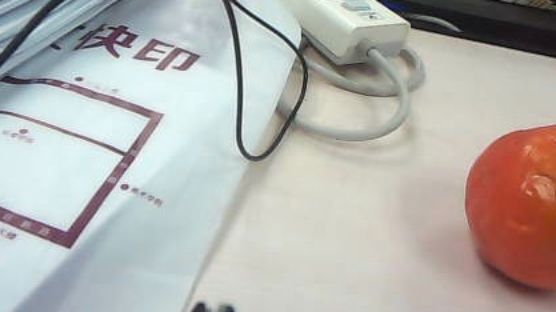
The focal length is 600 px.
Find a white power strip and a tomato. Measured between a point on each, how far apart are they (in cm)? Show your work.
White power strip: pixel (346, 23), depth ~ 42.4 cm
Tomato: pixel (552, 200), depth ~ 26.6 cm
Difference in the image plane ~ 11.5 cm
Depth difference = 42.4 - 26.6 = 15.8 cm
Straight-line distance = sqrt(difference in the image plane**2 + depth difference**2) = sqrt(11.5**2 + 15.8**2) = 19.5 cm
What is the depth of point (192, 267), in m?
0.276
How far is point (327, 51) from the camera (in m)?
0.445
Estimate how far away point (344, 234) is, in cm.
31.3
